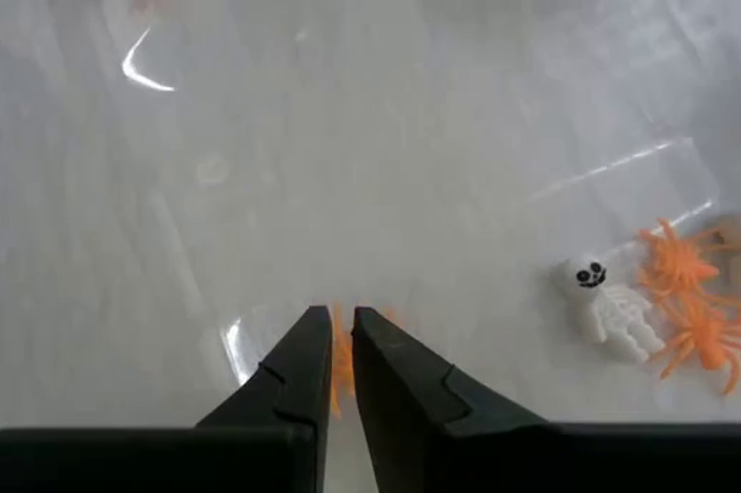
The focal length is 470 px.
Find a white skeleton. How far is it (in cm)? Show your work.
Position in the image: (610, 306)
Endpoints: (585, 338), (627, 287)
Span in the image = sqrt((627 - 585)^2 + (338 - 287)^2) = 66 px
True span: about 1.9 cm
Distance = focal length * true span / span in the image = 470 * 1.9 / 66 = 13.5 cm
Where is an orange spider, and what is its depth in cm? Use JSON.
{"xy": [704, 333], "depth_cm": 13.7}
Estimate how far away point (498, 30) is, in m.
0.17
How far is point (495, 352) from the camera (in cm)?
14.1
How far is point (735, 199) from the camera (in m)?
0.15
